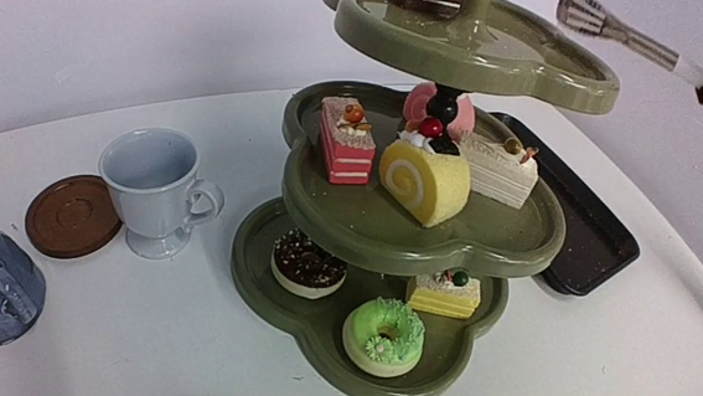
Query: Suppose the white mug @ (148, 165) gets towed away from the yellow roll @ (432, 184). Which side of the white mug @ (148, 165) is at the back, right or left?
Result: Right
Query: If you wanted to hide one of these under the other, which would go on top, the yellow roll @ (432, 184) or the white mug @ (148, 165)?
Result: The white mug
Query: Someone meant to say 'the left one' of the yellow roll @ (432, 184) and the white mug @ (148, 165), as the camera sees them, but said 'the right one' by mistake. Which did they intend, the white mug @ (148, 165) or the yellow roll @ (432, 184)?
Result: The white mug
